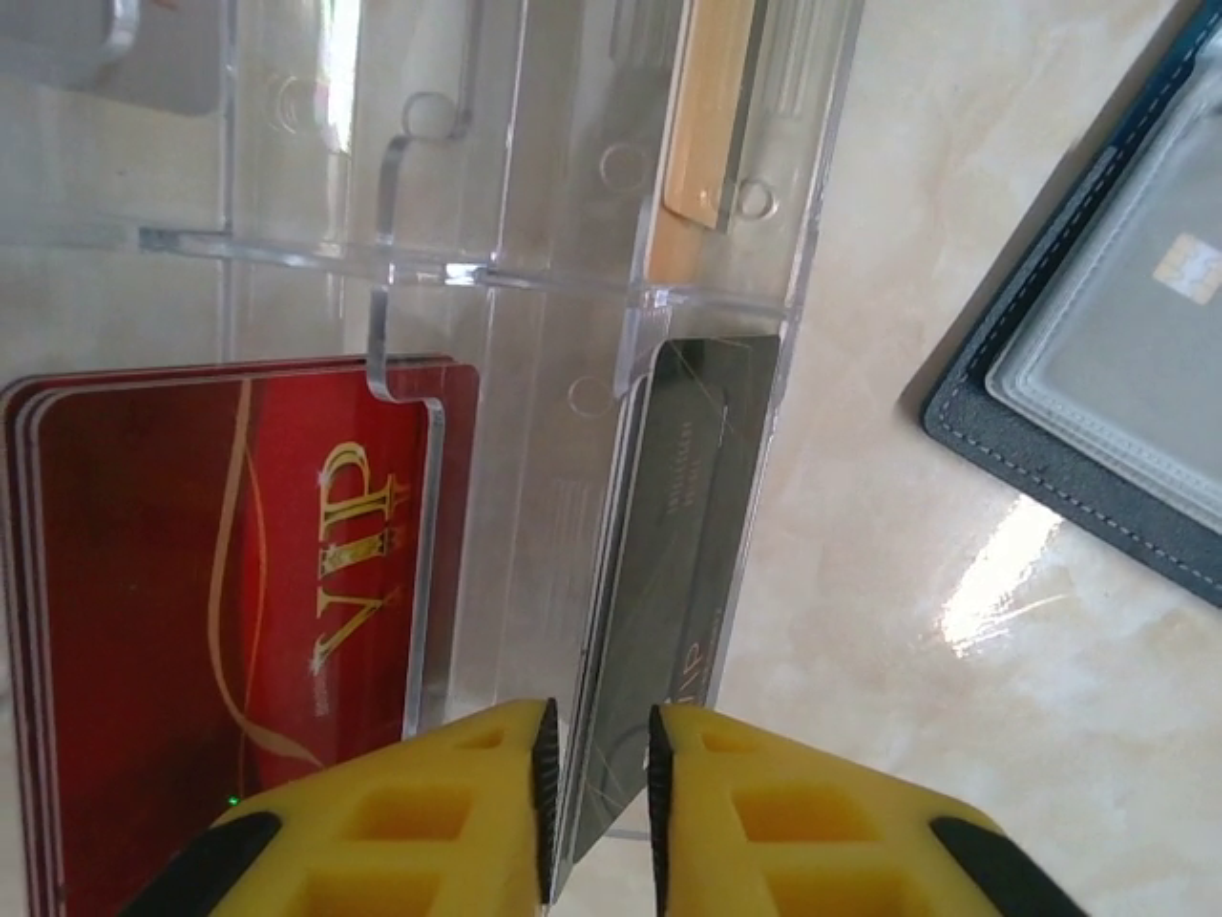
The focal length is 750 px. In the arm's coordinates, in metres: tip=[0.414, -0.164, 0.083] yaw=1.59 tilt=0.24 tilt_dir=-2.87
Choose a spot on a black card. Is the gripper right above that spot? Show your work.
Black card: pixel (678, 516)
Spot straight below the gripper: (610, 687)
Error right in the image ≈ 0.010 m
Error up in the image ≈ 0.021 m
Image right, in the arm's axes = (cos(yaw), sin(yaw)) = (cos(1.59), sin(1.59)) = (-0.019, 1.000)
Image up, in the arm's axes = (-sin(yaw), cos(yaw)) = (-1.000, -0.019)
Move = error right × image right + error up × image up = 0.010 × (-0.019, 1.000) + 0.021 × (-1.000, -0.019) = (-0.021, 0.010) m
New position = tip + move = (0.414, -0.164) + (-0.021, 0.010) = (0.393, -0.154) m
Length of the move = √((-0.021)² + 0.010²) = 0.023 m
Lined up (within 0.02 m)? 0.023 ≥ 0.02, so no
